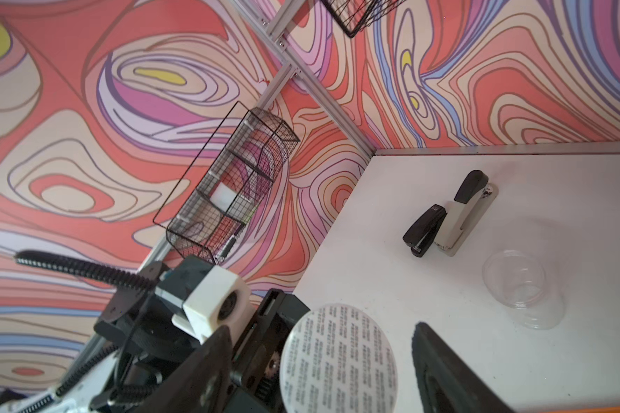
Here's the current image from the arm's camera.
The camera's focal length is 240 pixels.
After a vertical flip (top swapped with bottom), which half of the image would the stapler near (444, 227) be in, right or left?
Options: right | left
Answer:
right
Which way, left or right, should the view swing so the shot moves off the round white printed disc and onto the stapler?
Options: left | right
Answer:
right
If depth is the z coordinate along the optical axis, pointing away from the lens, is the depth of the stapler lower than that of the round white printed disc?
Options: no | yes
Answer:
no
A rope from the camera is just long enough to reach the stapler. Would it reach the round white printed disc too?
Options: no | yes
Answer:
yes
